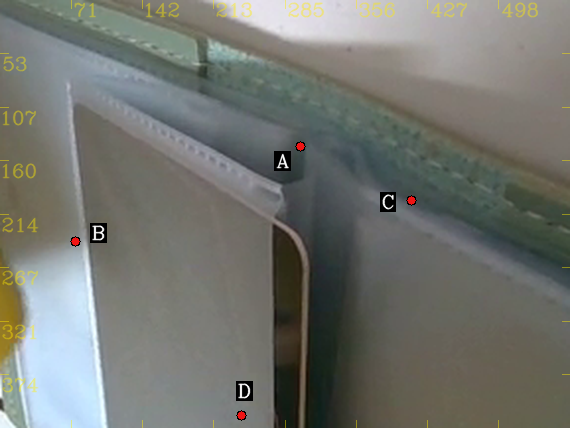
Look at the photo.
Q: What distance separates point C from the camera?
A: About 79 mm
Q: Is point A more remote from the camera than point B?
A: No
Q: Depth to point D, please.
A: About 101 mm
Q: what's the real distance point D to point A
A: About 38 mm
